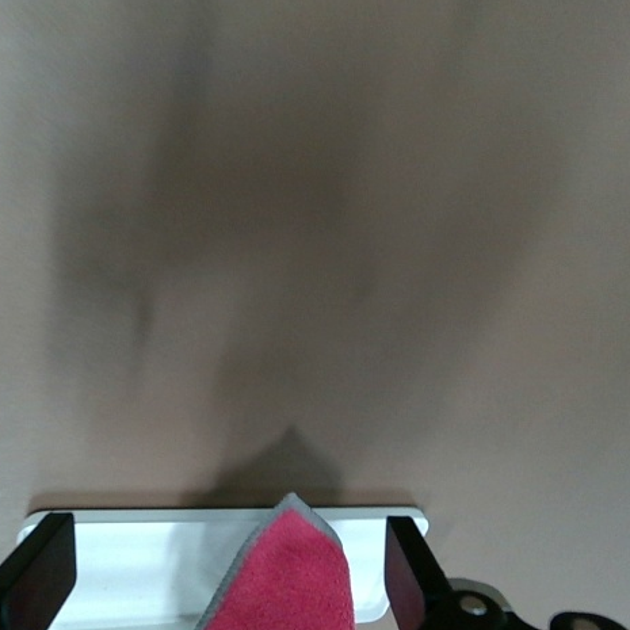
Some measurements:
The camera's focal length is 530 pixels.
Query: Where do I need to move, side to side and up and down, to be pointing at the crimson-pink cloth at (294,598)? Measure in cm. Answer in JSON. Count right and down as positive.
Result: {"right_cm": 2.3, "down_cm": 6.6}
Query: For the TCP to reach the small white tray at (126,579), what translation is needed in the TCP frame? Measure in cm. Answer in JSON. Count right and down and forward as positive.
Result: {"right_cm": -7.1, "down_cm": 9.8, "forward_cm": 13.2}
Query: How far forward must the end effector still travel before its fingertips draw level with the crimson-pink cloth at (294,598)? Measure in cm. Answer in JSON.
Result: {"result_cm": 6.5}
